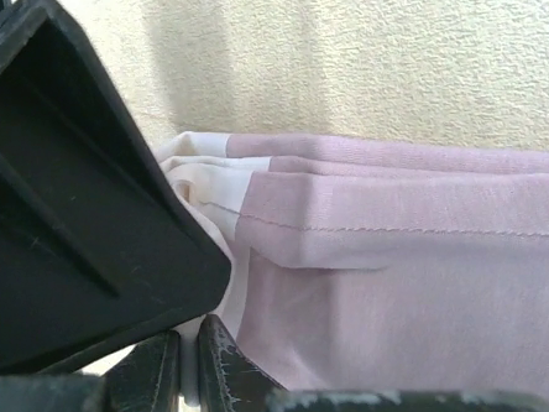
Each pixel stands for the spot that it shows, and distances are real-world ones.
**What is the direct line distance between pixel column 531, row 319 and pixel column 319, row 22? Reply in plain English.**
From pixel column 531, row 319 to pixel column 319, row 22 it is 8 centimetres.

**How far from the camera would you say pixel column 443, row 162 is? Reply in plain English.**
In this image, the depth of pixel column 443, row 162 is roughly 13 centimetres.

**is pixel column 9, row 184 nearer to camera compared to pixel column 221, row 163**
yes

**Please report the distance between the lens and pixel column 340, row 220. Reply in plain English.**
Relative to the camera, pixel column 340, row 220 sits at a depth of 14 centimetres.

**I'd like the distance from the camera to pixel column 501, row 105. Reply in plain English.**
The distance between the lens and pixel column 501, row 105 is 12 centimetres.

